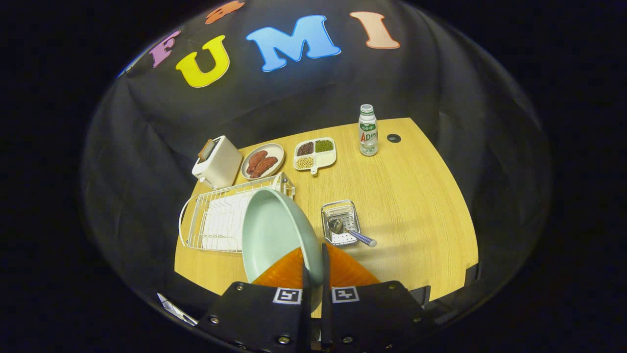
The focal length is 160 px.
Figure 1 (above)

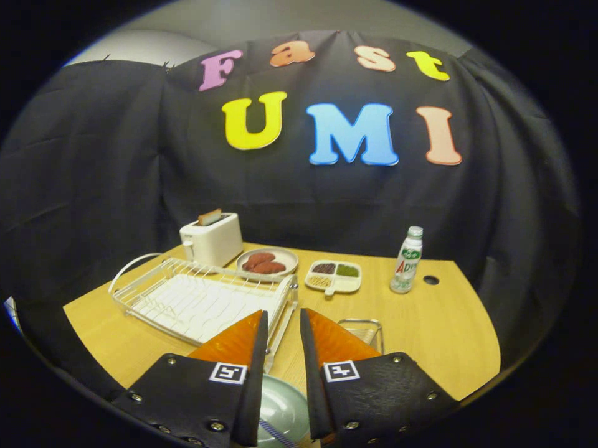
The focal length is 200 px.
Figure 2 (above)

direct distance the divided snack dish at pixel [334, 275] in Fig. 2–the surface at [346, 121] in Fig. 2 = 636 mm
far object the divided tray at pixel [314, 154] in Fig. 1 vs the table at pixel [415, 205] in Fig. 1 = the divided tray
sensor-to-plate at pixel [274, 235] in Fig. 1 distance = 205 mm
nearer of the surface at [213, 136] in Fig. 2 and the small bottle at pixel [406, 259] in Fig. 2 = the small bottle at pixel [406, 259] in Fig. 2
